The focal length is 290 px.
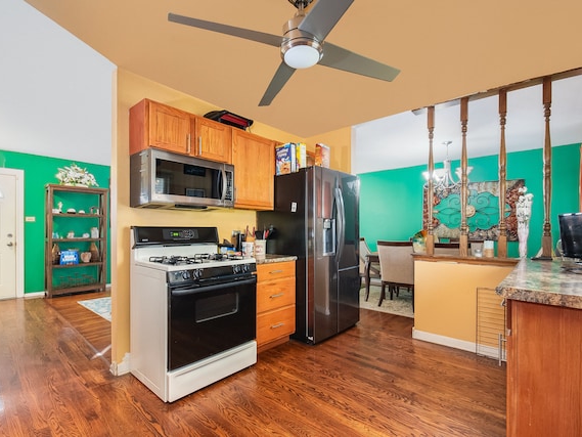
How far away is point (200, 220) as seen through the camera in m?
2.81

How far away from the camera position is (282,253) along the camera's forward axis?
9.94 ft

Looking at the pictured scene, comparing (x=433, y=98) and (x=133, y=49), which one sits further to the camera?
(x=433, y=98)

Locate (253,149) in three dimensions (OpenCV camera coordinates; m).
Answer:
(-0.38, -0.69, 2.90)

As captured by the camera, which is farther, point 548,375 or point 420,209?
point 420,209

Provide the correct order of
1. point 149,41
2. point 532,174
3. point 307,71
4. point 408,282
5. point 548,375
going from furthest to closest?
point 532,174, point 408,282, point 307,71, point 149,41, point 548,375

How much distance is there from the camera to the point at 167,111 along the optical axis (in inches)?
88.1

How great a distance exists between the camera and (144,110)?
2.14 meters

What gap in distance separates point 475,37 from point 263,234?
2.29 meters

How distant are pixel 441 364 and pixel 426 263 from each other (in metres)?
0.95

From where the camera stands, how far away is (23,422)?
5.46 feet

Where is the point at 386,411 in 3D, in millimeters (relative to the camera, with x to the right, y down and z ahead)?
(580, 1179, 1766)

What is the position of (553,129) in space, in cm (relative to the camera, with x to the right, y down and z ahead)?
(387, -131, 428)

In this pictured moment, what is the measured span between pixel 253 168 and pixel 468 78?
2.06 metres

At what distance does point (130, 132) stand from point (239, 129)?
939mm

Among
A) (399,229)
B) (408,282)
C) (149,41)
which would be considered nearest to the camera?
(149,41)

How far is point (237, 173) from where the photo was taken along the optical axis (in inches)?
108

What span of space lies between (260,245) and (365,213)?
513 centimetres

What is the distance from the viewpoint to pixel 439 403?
1.85 metres

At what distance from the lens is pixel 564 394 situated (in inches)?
41.7

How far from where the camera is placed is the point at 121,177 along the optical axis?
2.28 meters

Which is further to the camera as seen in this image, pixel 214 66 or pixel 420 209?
pixel 420 209

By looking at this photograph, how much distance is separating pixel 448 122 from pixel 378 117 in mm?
1318
